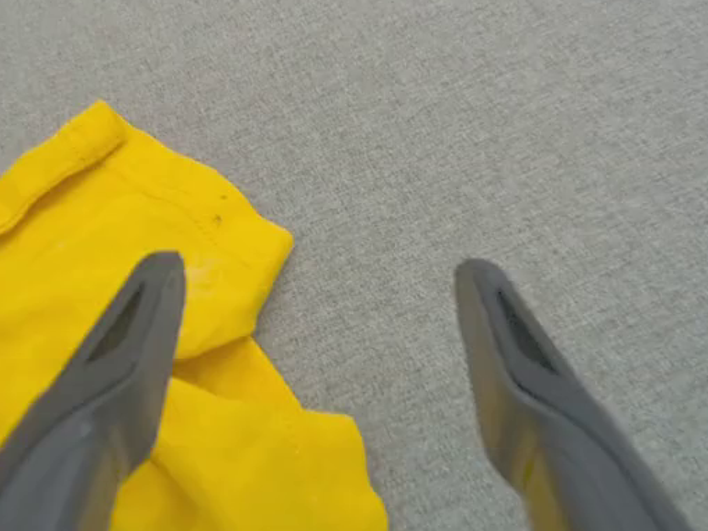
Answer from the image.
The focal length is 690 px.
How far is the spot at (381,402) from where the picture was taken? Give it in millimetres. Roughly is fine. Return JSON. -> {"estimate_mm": 169}
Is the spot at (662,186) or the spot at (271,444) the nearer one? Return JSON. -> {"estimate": "spot at (271,444)"}
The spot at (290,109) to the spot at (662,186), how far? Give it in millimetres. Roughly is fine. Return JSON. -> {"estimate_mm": 111}
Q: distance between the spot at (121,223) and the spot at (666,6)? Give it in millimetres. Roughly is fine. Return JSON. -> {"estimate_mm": 182}
